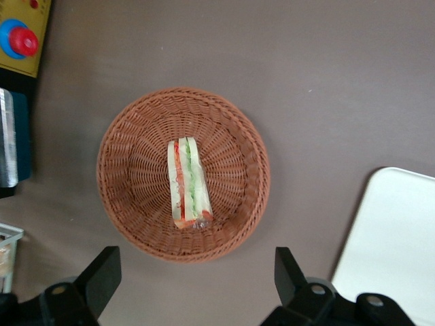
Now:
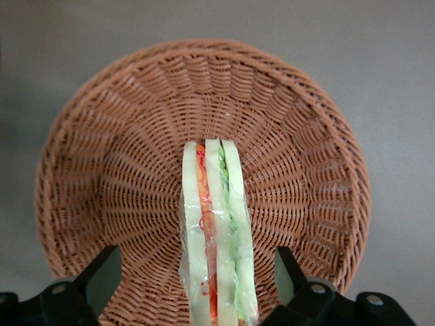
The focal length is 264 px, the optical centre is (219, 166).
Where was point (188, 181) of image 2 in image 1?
[170, 161]
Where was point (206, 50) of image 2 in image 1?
[169, 93]
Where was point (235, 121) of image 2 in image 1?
[195, 126]
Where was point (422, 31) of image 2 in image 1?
[293, 57]
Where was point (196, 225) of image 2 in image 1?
[174, 180]
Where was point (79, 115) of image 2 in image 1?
[112, 136]
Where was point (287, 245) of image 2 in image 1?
[236, 192]
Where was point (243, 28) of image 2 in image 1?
[192, 73]
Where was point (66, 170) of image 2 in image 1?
[110, 166]
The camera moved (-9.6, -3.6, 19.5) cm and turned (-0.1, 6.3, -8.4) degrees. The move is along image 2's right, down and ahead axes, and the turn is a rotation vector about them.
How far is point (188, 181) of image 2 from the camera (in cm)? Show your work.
In image 1: (170, 161)
Lens distortion: small
Corrected for the turn = (170, 161) rotated by (0.1, -6.3, 8.4) degrees = (141, 151)
Shift in x = 141 - 188 = -47 px
Pixels from centre = 141 - 219 = -78 px
Depth = (focal length * move right - pixels from centre * move ahead) / shift = (264 * (-9.6) - (-78) * 19.5) / (-47) = (-2534.4 - (-1521)) / (-47) = -1013.4 / (-47) = 21.6 cm
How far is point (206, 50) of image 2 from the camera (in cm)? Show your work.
In image 1: (169, 93)
Lens distortion: small
Corrected for the turn = (169, 93) rotated by (0.1, -6.3, 8.4) degrees = (150, 82)
Shift in x = 150 - 206 = -56 px
Pixels from centre = 150 - 219 = -69 px
Depth = (focal length * move right - pixels from centre * move ahead) / shift = (264 * (-9.6) - (-69) * 19.5) / (-56) = (-2534.4 - (-1345.5)) / (-56) = -1188.9 / (-56) = 21.2 cm
